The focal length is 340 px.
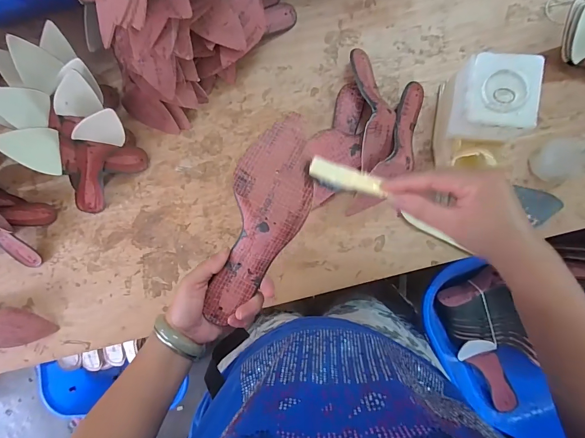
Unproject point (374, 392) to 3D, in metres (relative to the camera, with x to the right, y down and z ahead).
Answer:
(0.064, 0.137, 0.272)

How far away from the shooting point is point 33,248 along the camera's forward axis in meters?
0.68

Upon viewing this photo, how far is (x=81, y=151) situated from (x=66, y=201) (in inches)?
6.24

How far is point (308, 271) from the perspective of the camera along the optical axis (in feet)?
2.17

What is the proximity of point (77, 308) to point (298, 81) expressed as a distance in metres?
0.67

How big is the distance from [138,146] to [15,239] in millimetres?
333

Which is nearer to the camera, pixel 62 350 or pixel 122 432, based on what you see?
pixel 122 432

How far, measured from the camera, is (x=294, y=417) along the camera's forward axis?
0.797 ft

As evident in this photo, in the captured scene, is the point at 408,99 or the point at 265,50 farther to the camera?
the point at 265,50

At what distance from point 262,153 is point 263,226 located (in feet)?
0.26

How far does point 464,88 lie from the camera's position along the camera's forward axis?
556 millimetres

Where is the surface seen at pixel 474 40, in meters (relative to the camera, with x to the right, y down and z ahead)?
(0.338, -0.336, 0.665)

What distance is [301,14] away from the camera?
2.259 feet

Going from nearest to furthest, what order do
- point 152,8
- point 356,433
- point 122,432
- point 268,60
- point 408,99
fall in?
1. point 356,433
2. point 122,432
3. point 152,8
4. point 408,99
5. point 268,60

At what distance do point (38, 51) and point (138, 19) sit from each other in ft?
0.98

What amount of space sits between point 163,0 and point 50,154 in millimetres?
355

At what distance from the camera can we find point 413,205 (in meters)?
0.32

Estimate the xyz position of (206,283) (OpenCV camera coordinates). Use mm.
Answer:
(-99, 74, 375)

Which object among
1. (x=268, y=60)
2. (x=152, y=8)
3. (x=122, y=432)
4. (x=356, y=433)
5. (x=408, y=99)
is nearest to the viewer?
(x=356, y=433)

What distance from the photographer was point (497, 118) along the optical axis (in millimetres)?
538

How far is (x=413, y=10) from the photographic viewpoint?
0.68 metres

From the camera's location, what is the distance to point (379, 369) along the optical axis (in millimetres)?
306

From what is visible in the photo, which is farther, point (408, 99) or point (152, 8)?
point (408, 99)
